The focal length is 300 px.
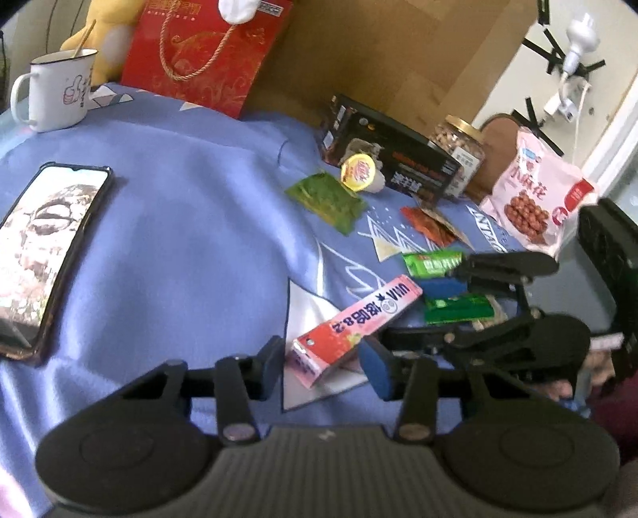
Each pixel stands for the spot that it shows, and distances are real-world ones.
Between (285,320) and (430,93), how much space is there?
20.83 inches

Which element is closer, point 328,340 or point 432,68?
point 328,340

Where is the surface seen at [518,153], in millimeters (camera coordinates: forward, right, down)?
(514, 422, -265)

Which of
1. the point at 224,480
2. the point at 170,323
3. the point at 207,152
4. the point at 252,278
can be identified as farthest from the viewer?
the point at 207,152

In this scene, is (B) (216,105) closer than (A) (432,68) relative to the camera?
Yes

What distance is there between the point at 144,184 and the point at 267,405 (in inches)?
7.49

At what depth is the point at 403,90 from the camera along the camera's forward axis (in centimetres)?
46.9

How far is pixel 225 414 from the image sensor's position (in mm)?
66

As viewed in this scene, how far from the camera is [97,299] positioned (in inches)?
4.91

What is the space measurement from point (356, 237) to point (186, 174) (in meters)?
0.17

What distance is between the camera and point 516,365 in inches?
5.33

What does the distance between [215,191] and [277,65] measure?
1.142ft

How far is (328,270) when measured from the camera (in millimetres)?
217

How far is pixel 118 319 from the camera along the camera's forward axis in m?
0.13

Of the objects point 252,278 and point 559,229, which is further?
point 559,229

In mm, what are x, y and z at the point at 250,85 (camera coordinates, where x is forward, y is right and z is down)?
(341, -104, -259)

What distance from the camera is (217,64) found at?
30.9cm

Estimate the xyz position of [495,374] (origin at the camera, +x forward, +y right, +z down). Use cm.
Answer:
(8.5, 5.7, 3.4)

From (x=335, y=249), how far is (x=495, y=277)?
13.2 cm

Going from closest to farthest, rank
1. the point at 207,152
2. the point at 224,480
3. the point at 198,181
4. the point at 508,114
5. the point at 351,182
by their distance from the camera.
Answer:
the point at 224,480 < the point at 198,181 < the point at 207,152 < the point at 351,182 < the point at 508,114

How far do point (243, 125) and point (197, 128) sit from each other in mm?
72

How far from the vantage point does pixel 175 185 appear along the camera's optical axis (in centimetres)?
21.3

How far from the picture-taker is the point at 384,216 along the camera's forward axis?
1.088 feet
